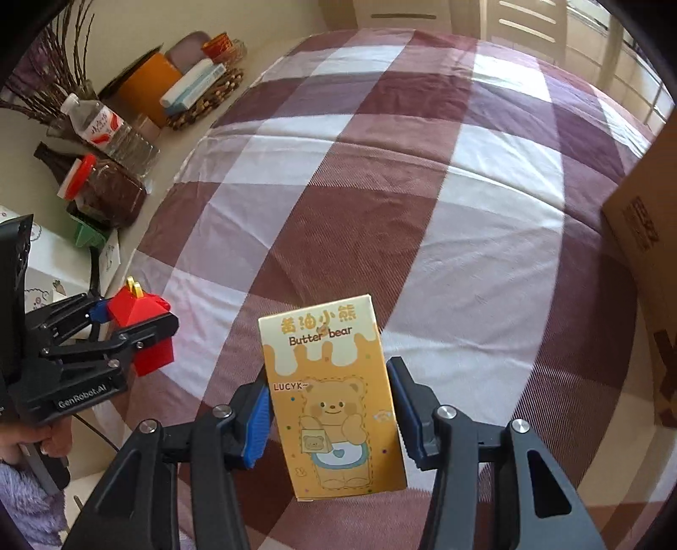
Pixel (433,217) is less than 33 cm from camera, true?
yes
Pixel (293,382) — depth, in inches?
Around 3.7 in.
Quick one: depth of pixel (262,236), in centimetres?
Depth: 20.8 cm.
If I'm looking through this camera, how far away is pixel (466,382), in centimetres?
It's about 14.0 cm away.
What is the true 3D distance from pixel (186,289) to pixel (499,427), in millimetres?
About 255 mm apart.
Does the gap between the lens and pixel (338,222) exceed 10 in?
no
